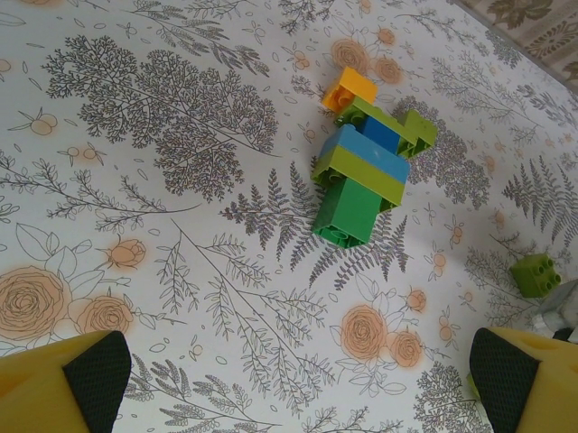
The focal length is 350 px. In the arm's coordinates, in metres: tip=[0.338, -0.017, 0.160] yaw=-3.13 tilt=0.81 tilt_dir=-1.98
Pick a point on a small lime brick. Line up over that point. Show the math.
Small lime brick: at (535, 273)
Where the gripper would land: (206, 328)
Gap right in the image ≈ 0.289 m
Gap up in the image ≈ 0.041 m
Image right, in the arm's axes = (cos(yaw), sin(yaw)) = (cos(-3.13), sin(-3.13)) = (-1.000, -0.012)
Image up, in the arm's axes = (-sin(yaw), cos(yaw)) = (0.012, -1.000)
Move = gap right × image right + gap up × image up = 0.289 × (-1.000, -0.012) + 0.041 × (0.012, -1.000) = (-0.289, -0.044) m
New position = tip + move = (0.338, -0.017) + (-0.289, -0.044) = (0.049, -0.061) m
Distance to move = √((-0.289)² + (-0.044)²) = 0.292 m
Already lined up (within 0.02 m)? 0.292 ≥ 0.02, so no
